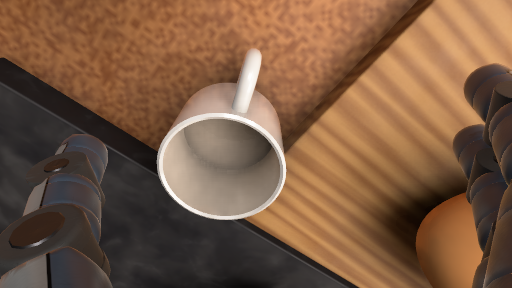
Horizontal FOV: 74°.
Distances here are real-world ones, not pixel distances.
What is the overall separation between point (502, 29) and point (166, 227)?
0.303 meters

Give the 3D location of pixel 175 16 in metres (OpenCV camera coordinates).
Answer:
(-0.059, -0.093, 0.246)

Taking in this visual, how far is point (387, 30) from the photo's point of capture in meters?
0.247

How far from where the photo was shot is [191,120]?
0.215 meters

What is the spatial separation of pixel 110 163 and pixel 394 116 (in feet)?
0.751

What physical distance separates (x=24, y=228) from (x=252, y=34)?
20.6 cm

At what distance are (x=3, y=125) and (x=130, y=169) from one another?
0.100 meters

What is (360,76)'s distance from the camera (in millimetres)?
243

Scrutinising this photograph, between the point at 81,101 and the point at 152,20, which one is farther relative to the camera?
the point at 81,101

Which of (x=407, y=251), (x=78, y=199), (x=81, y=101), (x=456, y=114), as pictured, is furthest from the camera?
(x=407, y=251)

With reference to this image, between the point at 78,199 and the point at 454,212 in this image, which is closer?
the point at 78,199

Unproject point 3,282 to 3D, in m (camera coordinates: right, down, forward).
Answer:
(-0.053, 0.029, 0.070)

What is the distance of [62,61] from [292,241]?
25.4 cm

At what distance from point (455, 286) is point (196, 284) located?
0.782ft

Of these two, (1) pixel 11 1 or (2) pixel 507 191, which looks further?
(1) pixel 11 1

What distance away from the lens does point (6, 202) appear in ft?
0.990

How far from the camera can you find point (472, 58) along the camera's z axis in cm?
23.4

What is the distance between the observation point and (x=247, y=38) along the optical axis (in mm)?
253

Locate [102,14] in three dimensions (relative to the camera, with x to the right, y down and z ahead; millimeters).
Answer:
(-112, -95, 247)

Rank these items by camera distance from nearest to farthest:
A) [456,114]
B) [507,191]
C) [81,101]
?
[507,191], [456,114], [81,101]

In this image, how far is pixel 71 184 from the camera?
0.099 metres

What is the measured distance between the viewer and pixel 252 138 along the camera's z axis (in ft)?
0.948

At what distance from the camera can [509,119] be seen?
8.4 cm
